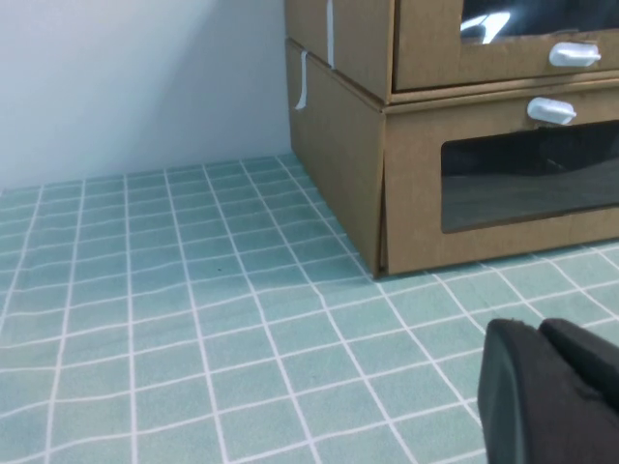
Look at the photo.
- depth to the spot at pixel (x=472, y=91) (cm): 42.2
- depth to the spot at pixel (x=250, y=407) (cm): 36.6
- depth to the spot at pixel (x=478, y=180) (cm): 47.5
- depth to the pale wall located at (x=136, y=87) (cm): 70.8
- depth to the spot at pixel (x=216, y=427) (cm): 35.2
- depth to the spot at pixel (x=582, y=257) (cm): 50.3
